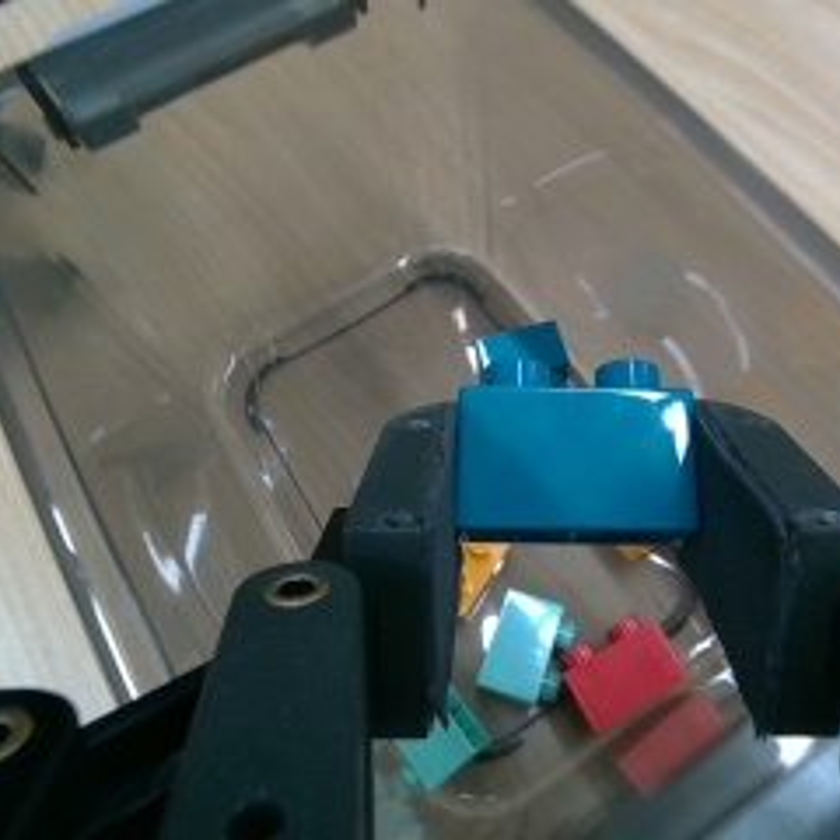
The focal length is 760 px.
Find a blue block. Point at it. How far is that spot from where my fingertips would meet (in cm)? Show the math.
Where the fingertips would meet: pixel (572, 464), depth ~ 11.2 cm
Blue block: pixel (575, 460), depth ~ 9.6 cm
Ahead = object depth - fingertip depth = 9.6 - 11.2 = -1.6 cm
Right of the fingertips ~ -0.1 cm
Down from the fingertips ~ -0.1 cm
Total distance = sqrt(ahead**2 + right**2 + down**2) = sqrt((-1.6)**2 + (-0.1)**2 + (-0.1)**2) = 1.6 cm
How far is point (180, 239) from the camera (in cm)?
26.3
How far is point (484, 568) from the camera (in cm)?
26.2
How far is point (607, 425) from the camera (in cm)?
9.7
